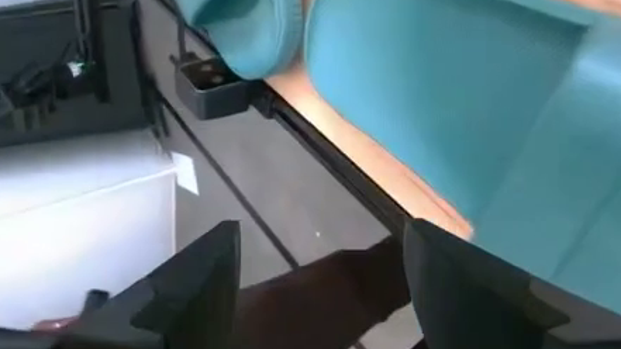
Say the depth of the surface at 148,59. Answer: About 3.33 m
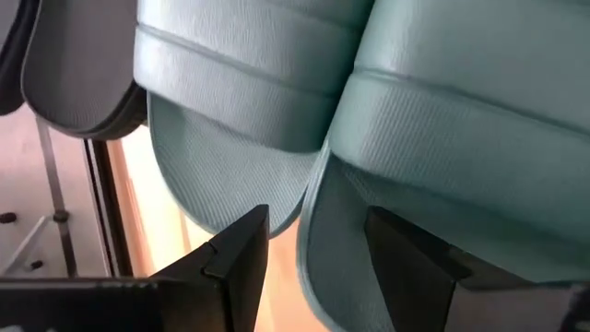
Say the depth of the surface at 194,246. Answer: About 0.36 m
